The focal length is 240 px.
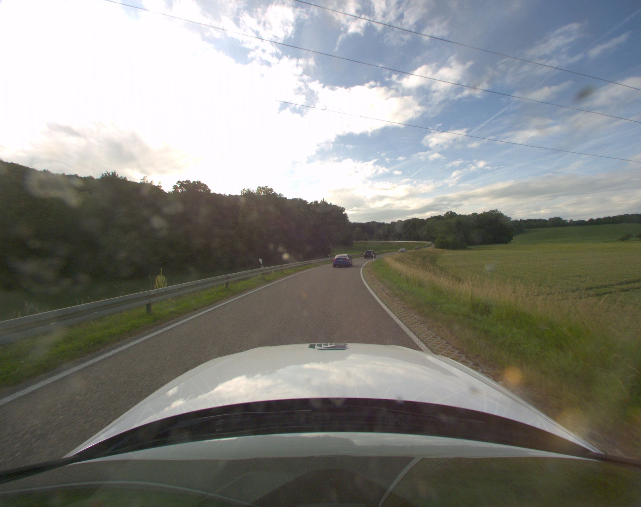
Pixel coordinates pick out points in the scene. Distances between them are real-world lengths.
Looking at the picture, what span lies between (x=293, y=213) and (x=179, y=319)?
74.8m

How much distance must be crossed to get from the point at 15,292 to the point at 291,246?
2234 inches

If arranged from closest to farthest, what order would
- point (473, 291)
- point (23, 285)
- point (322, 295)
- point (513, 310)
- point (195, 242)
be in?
point (513, 310)
point (473, 291)
point (322, 295)
point (23, 285)
point (195, 242)

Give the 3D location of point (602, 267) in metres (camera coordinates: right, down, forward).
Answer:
(39.63, 2.14, 34.28)

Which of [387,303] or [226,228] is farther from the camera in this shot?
[226,228]

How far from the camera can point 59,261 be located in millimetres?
47461

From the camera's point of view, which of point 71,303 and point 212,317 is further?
point 71,303

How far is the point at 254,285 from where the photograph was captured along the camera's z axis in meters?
11.6

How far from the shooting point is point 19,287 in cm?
4488

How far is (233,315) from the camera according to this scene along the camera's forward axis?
6.13m

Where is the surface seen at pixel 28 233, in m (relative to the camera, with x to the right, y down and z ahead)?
(-56.49, -3.41, 45.68)

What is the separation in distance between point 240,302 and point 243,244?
61.6 meters

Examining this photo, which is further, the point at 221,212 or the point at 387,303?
the point at 221,212

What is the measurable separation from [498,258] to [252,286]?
62.4 metres

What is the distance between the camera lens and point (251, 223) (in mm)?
66155

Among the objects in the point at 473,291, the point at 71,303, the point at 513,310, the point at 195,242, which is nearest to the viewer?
the point at 513,310

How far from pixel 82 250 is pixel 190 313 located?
64.5m

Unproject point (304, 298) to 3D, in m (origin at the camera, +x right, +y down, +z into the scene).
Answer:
(-0.71, 1.59, 8.39)

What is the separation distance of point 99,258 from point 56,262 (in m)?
6.31

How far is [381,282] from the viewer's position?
13025 mm

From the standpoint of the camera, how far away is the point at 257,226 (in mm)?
68712

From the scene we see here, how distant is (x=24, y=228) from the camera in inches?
1776

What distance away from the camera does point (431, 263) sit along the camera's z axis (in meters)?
54.9
